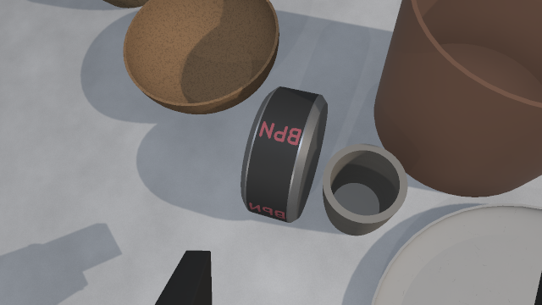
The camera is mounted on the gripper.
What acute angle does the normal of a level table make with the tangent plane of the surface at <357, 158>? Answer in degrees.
1
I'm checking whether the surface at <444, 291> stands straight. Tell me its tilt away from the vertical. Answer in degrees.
90
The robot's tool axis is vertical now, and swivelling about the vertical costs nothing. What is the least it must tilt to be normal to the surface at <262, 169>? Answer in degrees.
34
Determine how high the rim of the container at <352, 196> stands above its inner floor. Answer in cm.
5.7
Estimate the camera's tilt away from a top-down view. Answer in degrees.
23
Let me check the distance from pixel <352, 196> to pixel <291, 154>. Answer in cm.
8.7
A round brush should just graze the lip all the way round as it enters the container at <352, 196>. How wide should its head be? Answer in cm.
3.9
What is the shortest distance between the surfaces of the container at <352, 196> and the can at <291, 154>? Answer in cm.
1.0
